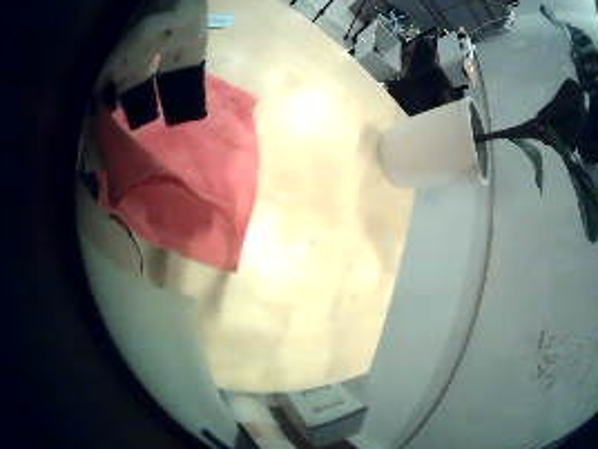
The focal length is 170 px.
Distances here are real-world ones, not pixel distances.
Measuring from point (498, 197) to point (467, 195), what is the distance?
15.9 cm

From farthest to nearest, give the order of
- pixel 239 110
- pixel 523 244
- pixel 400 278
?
pixel 400 278 > pixel 523 244 > pixel 239 110

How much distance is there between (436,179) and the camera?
9.16 inches

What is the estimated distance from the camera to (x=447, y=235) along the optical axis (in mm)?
584

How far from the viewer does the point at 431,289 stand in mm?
616

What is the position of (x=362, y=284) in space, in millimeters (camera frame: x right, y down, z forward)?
(128, 137, 349)

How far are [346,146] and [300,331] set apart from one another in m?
0.37

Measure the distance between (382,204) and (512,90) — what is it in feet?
3.87

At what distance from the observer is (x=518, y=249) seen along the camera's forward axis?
270 mm

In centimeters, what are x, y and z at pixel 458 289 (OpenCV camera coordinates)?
(64.7, 33.9, 49.8)

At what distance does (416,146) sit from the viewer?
228 millimetres

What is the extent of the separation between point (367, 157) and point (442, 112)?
0.18m

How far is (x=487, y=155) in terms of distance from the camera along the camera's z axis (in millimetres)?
176

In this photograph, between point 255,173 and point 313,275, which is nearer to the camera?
point 255,173

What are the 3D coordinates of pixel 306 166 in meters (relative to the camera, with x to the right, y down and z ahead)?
(0.009, -0.096, 0.279)

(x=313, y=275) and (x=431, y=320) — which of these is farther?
(x=431, y=320)

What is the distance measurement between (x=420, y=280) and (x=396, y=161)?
0.70m

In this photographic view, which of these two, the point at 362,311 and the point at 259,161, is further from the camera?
the point at 362,311

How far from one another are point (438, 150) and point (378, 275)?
0.31 meters

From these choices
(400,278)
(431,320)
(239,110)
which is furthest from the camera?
(400,278)

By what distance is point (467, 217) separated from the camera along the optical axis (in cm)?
49.9

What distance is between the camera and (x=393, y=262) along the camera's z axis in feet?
1.24

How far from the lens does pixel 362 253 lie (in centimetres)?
34.0
